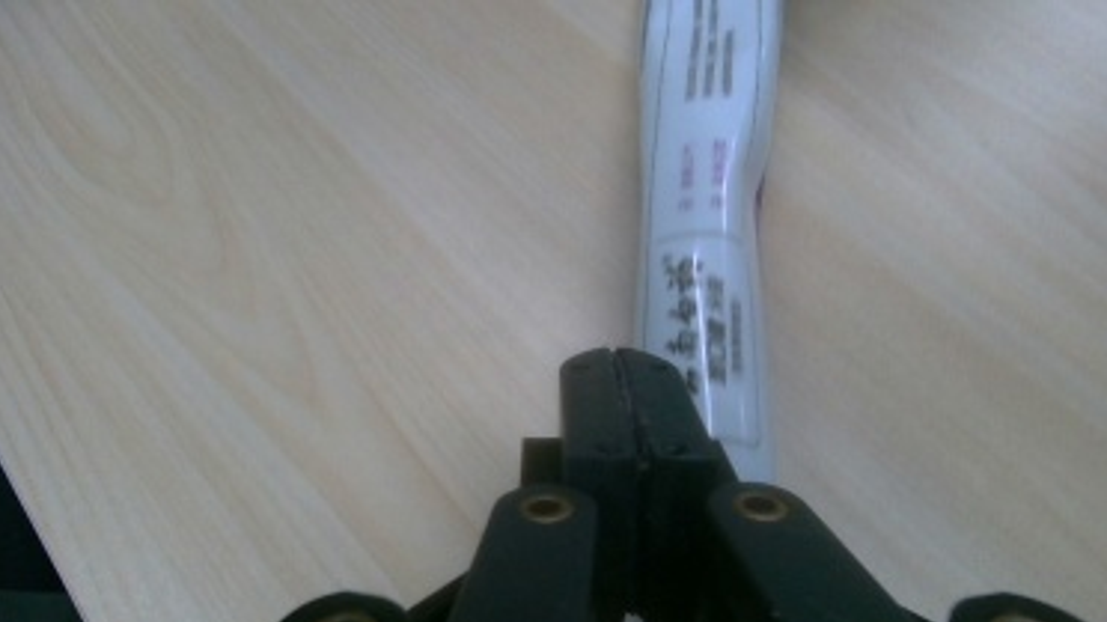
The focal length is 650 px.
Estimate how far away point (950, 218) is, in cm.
17.3
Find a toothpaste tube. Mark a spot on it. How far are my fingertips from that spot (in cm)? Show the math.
Where the fingertips would meet: pixel (603, 394), depth ≈ 11.2 cm
Toothpaste tube: pixel (712, 37), depth ≈ 16.4 cm
Ahead = object depth - fingertip depth = 16.4 - 11.2 = 5.2 cm
Right of the fingertips ≈ 3.2 cm
Down from the fingertips ≈ -8.8 cm
Total distance = sqrt(ahead^2 + right^2 + down^2) = sqrt(5.2^2 + 3.2^2 + (-8.8)^2) = 10.7 cm
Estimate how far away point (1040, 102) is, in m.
0.188
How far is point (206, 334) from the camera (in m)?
0.162
